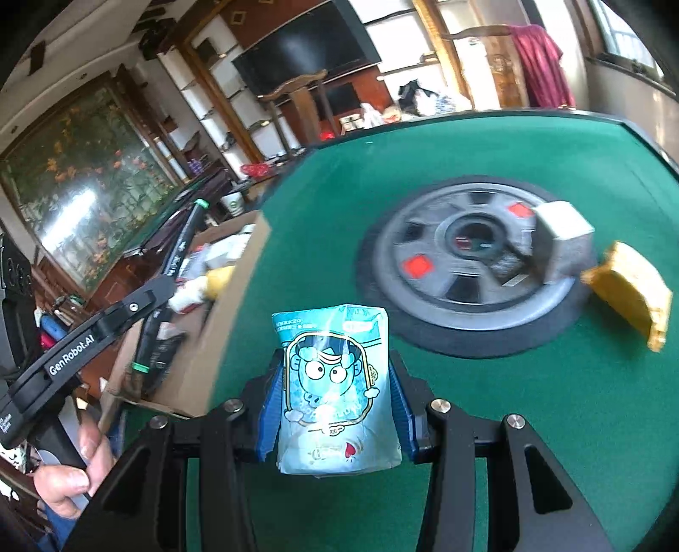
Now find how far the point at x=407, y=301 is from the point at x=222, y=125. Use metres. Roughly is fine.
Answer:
about 3.2 meters
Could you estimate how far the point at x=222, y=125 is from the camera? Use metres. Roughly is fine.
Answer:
about 2.4 meters
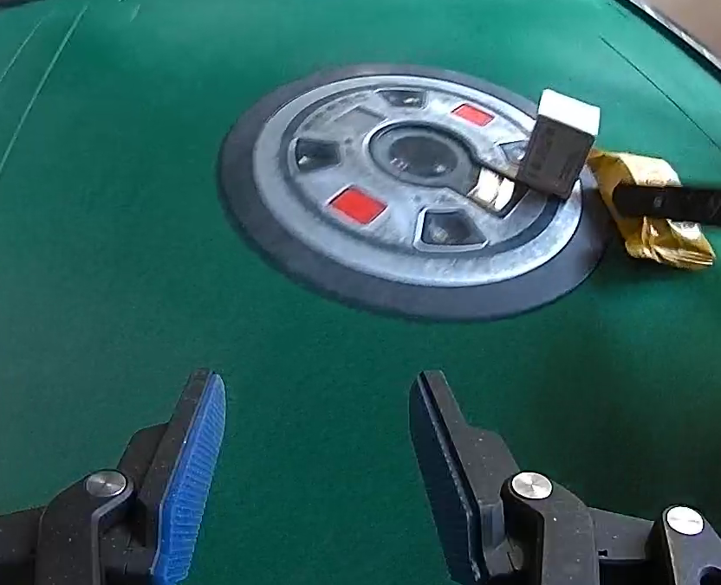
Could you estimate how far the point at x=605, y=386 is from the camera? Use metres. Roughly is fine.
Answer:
about 0.2 meters
